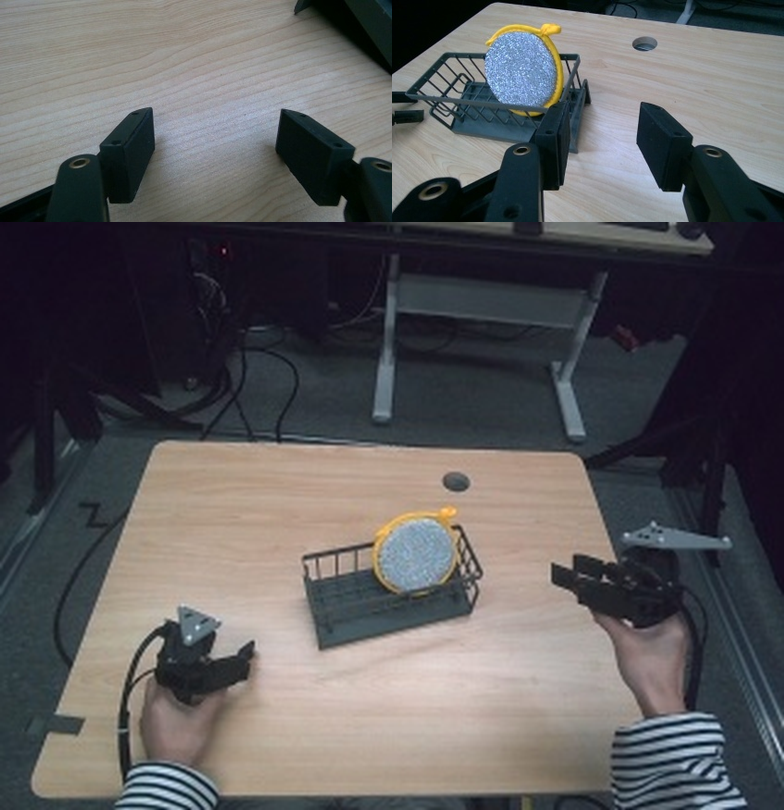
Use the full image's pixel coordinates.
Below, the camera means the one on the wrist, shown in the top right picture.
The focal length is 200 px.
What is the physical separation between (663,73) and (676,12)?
1.56 metres

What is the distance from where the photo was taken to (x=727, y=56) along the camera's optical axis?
1.170 ft

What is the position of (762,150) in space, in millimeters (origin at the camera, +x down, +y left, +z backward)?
(50, -220, -251)

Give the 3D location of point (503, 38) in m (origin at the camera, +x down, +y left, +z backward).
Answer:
(-0.091, 0.106, -0.252)

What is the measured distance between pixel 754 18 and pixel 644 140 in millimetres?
1854

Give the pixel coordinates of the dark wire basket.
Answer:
(448, 104)

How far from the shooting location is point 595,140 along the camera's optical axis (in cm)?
29.8

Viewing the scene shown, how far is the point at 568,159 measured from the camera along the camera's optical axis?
0.940ft

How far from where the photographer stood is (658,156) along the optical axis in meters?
0.08

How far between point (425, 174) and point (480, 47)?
12.81 inches

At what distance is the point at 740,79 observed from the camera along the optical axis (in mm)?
323

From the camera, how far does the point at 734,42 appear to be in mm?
375

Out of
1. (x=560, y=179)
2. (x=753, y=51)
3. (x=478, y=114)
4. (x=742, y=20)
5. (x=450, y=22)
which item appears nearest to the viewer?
(x=560, y=179)

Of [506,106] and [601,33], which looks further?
[601,33]

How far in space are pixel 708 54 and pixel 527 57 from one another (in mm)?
322

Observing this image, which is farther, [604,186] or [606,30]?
[606,30]

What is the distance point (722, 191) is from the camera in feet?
0.17

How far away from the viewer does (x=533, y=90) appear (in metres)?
0.26
